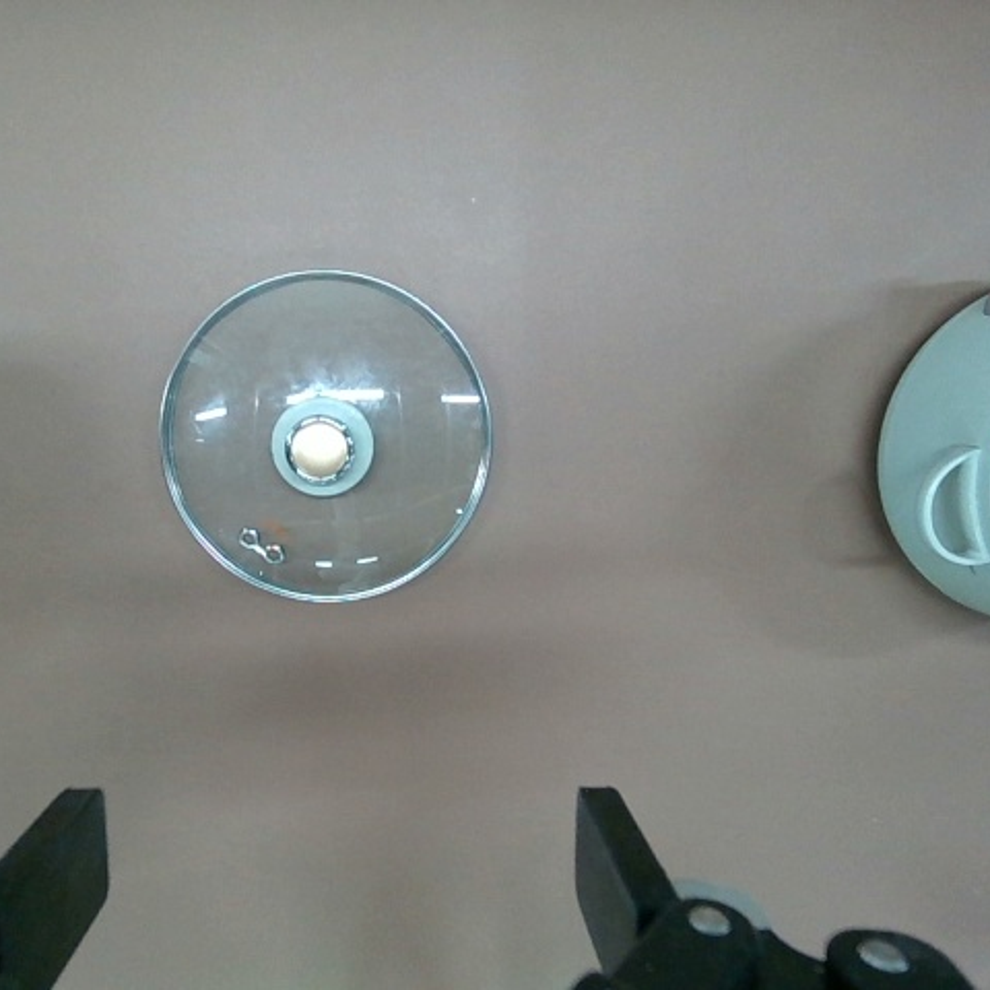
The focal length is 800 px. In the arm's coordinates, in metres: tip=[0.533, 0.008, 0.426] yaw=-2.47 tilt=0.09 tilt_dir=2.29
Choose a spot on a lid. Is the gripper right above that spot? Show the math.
Lid: at (326, 423)
Spot straight below the gripper: (377, 483)
Error right in the picture ≈ -0.032 m
Error up in the picture ≈ 0.048 m
Picture right, in the arm's axes = (cos(yaw), sin(yaw)) = (cos(-2.47), sin(-2.47)) = (-0.783, -0.622)
Picture up, in the arm's axes = (-sin(yaw), cos(yaw)) = (0.622, -0.783)
Move = error right × picture right + error up × picture up = -0.032 × (-0.783, -0.622) + 0.048 × (0.622, -0.783) = (0.055, -0.018) m
Goal = tip + move = (0.533, 0.008) + (0.055, -0.018) = (0.588, -0.010) m
Distance to move = √(0.055² + (-0.018)²) = 0.058 m
Lined up (within 0.02 m)? 0.058 ≥ 0.02, so no
